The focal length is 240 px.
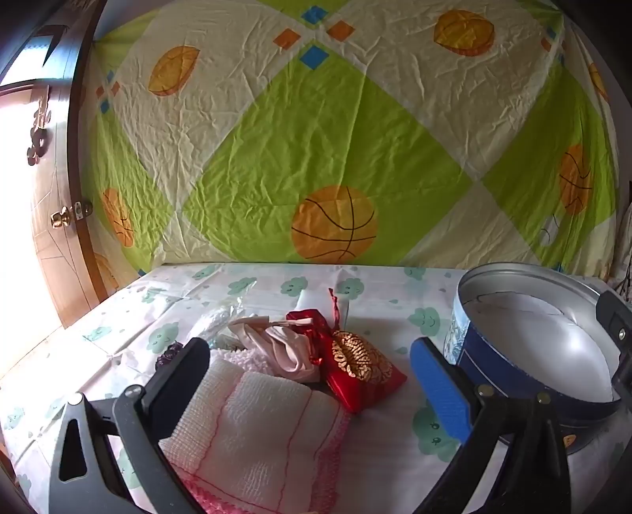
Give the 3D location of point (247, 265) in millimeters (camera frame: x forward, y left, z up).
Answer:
(474, 122, 11)

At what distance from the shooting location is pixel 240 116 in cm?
33.4

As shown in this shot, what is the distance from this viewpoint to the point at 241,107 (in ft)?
1.070

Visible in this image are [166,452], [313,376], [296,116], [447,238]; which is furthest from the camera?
[447,238]

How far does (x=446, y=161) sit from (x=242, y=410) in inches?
15.79

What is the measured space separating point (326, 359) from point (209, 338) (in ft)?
0.339

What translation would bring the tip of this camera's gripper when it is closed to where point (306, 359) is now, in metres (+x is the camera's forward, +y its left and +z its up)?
(0.046, 0.002, -0.033)

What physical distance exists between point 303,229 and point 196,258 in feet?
0.865

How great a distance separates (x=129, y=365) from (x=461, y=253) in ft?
1.807

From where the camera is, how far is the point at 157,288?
416 mm

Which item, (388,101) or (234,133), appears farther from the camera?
(234,133)

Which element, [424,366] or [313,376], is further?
[313,376]

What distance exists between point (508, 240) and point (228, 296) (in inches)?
20.70

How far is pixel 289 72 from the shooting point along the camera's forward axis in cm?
28.8

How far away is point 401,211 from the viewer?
362mm

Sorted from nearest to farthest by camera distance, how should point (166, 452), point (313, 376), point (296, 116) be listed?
point (166, 452) < point (313, 376) < point (296, 116)

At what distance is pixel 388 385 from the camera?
172 mm

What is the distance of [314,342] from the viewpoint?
7.80 inches

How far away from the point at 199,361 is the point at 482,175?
44.2cm

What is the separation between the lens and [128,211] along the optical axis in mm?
462

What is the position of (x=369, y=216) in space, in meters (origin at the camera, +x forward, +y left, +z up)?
(0.375, -0.098, 0.087)

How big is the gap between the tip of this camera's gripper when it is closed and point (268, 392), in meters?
0.049

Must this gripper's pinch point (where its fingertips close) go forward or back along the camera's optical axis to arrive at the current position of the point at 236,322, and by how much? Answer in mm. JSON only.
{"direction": "forward", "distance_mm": 74}

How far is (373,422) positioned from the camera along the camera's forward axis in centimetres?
16.0

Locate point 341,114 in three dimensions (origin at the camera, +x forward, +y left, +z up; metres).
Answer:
(0.307, -0.048, 0.234)

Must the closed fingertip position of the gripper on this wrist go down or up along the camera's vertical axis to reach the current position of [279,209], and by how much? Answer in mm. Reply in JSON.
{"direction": "up", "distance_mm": 137}

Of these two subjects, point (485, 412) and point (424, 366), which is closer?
point (485, 412)
